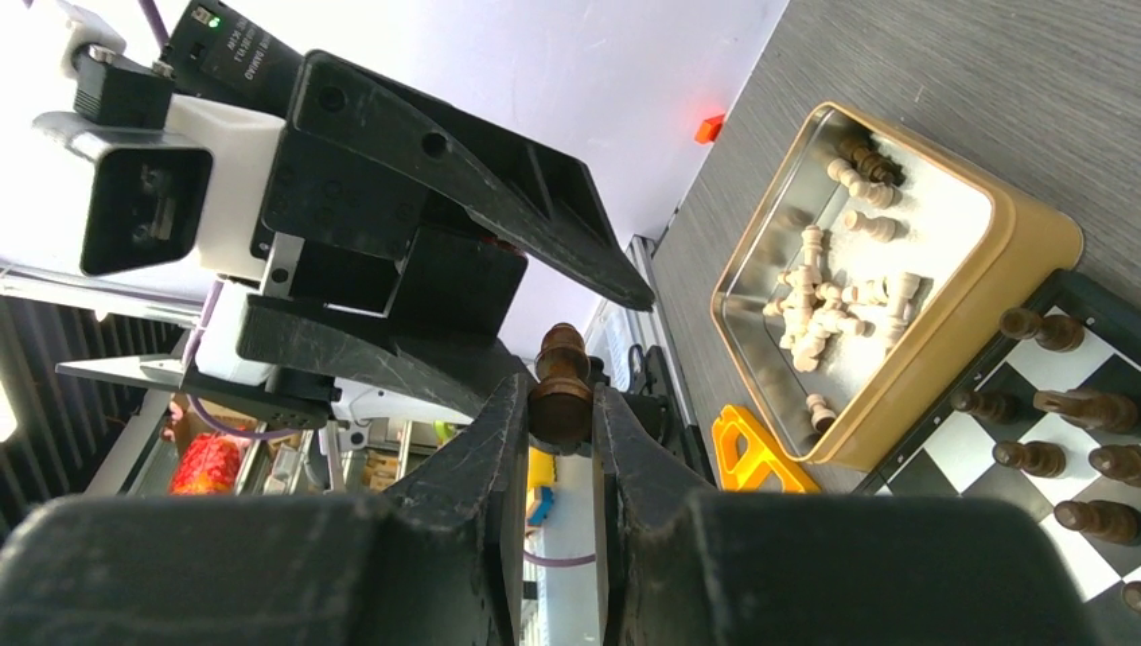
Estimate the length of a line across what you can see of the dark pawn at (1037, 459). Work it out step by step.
True size ≈ 3.0 cm
Opposite edges: (995, 459), (1064, 459)
Size in the image = 1064 − 995 = 69 px
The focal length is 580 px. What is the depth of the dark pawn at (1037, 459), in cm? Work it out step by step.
Depth = focal length × true size / size in the image = 580 × 3.0 / 69 = 25.2 cm
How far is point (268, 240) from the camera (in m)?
0.202
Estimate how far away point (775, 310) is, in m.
0.459
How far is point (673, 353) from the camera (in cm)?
65.3
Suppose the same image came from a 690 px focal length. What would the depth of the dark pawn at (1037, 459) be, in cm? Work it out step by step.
Depth = focal length × true size / size in the image = 690 × 3.0 / 69 = 30.0 cm
